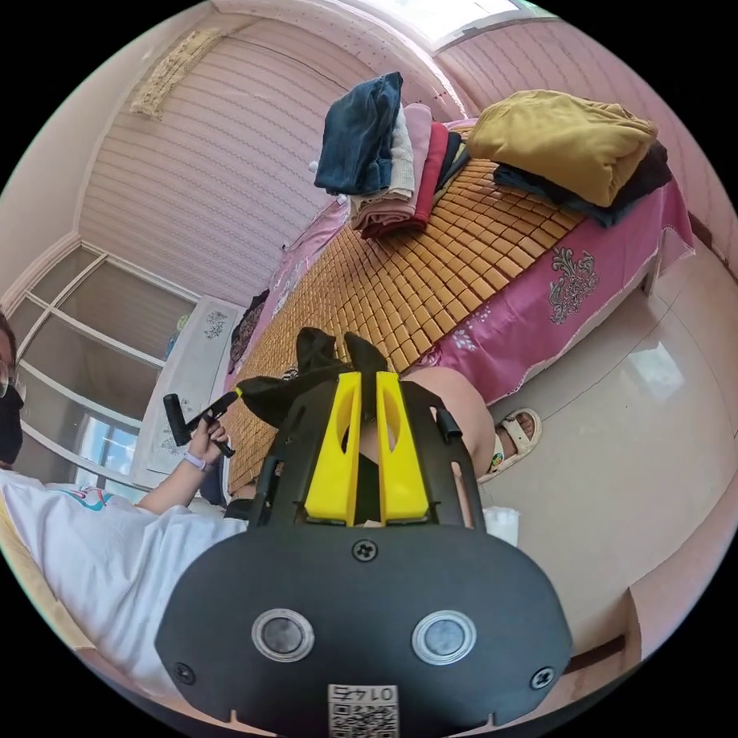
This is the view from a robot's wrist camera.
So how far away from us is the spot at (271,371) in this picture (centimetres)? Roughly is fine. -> 84
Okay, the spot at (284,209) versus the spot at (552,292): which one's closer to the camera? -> spot at (552,292)
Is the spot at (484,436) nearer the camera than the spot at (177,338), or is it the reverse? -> spot at (484,436)
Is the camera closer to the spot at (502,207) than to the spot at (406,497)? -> No
